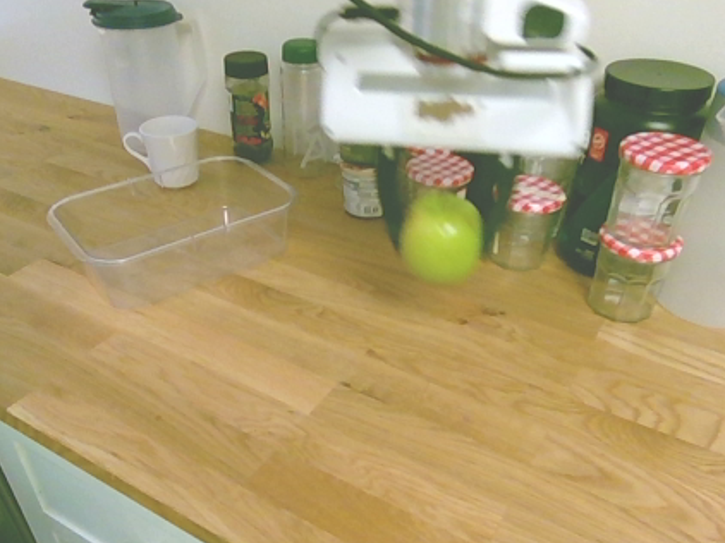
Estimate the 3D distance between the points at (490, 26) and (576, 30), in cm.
5.5
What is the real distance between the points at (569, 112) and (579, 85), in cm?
2.1
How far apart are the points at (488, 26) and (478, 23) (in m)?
0.007
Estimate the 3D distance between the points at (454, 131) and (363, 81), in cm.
7.8
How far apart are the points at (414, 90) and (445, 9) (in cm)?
6.8
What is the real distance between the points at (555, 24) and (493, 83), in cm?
5.8
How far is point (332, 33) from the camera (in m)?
0.51
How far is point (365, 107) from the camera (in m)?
0.52
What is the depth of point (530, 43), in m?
0.45
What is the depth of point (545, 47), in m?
0.45
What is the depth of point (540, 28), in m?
0.44
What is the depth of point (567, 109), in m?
0.48
